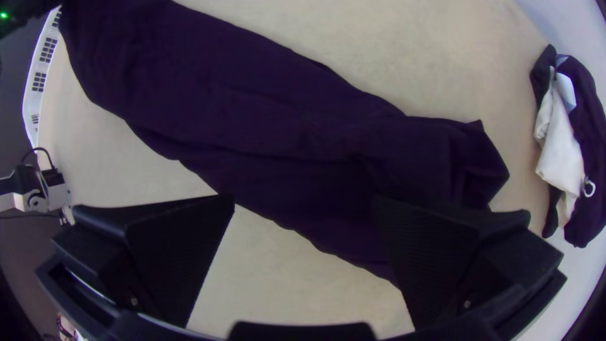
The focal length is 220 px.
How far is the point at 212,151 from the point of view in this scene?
17.3 cm

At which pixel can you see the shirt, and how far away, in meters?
(252, 114), 0.167 meters

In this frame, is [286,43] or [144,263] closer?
[144,263]

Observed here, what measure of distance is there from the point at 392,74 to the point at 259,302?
299 mm

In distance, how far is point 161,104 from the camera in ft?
0.571

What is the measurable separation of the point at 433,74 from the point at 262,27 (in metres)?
0.178

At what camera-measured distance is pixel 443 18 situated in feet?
0.584

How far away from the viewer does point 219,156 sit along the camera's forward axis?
0.172 meters

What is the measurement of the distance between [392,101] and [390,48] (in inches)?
2.12

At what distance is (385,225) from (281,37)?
182 mm

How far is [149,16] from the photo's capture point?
179 mm

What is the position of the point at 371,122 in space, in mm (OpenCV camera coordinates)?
(49, -16, 151)

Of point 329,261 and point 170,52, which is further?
point 329,261

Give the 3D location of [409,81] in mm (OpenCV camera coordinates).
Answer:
(103, -62, 187)

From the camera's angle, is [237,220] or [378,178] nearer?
[378,178]

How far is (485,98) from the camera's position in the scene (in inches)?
7.15

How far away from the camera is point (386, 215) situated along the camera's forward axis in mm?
89

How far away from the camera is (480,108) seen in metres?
0.183
